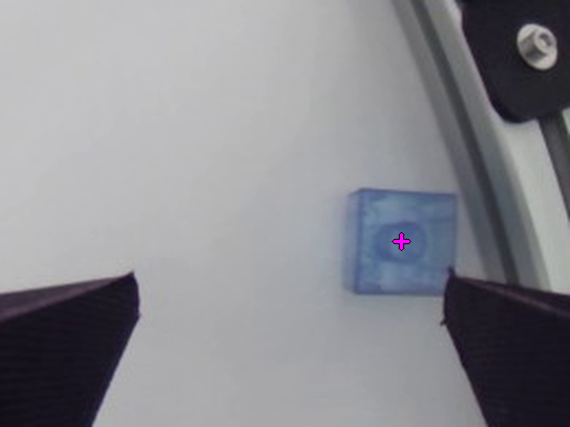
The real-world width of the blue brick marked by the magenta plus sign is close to 3.3 cm.
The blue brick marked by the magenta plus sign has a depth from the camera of 14.5 cm.
